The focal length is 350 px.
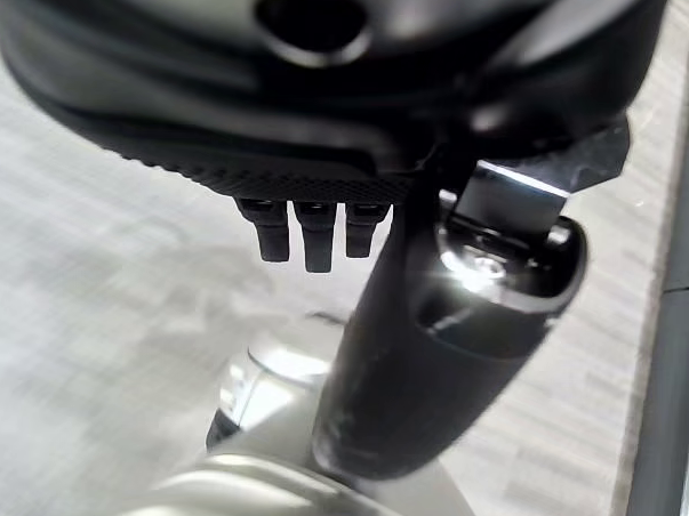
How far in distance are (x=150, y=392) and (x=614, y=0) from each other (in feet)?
1.969

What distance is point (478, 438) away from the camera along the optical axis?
2.013ft

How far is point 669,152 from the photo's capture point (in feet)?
2.734

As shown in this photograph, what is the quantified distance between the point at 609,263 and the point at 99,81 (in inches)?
36.48

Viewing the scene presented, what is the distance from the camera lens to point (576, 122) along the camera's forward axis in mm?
56

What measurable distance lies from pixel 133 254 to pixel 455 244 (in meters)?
0.575

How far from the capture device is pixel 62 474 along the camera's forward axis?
46.6cm

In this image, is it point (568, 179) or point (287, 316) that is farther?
point (287, 316)

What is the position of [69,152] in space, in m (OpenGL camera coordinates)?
(-0.405, 0.155, -0.531)

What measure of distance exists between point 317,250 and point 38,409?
0.530 m

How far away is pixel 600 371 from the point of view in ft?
2.267

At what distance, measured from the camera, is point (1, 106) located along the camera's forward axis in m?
0.519

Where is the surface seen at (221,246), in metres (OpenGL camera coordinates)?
(-0.196, 0.019, -0.560)

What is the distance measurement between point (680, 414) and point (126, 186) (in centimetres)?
103.6

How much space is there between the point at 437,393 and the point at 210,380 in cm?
52.5

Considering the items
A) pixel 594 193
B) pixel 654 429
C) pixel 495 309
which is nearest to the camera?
pixel 495 309

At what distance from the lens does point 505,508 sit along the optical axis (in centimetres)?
60.3

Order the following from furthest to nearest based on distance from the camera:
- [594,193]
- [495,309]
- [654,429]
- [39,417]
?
[594,193] > [654,429] > [39,417] > [495,309]

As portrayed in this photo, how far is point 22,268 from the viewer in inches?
19.44

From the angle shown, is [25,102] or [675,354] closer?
[25,102]

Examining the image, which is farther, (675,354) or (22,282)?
(675,354)

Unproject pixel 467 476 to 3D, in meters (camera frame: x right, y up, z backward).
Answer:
(0.218, -0.387, -0.598)

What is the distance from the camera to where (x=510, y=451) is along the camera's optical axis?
62.2 centimetres
